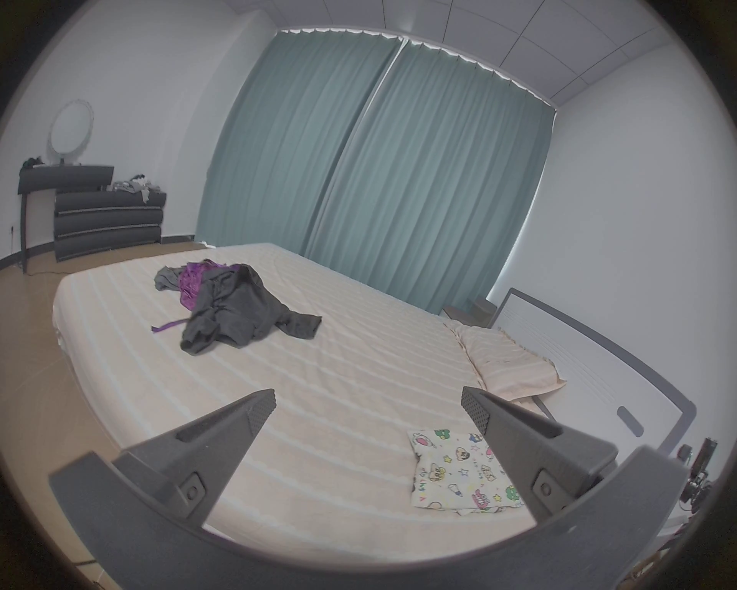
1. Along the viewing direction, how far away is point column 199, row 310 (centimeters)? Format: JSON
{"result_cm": 41.2}
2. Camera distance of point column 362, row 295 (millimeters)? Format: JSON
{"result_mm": 1268}
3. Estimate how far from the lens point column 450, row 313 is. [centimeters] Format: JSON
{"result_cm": 176.1}
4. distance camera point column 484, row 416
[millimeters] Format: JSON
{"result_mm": 70}
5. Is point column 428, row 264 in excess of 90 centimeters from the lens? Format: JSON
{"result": true}
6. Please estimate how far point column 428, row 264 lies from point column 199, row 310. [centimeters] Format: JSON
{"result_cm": 164.5}
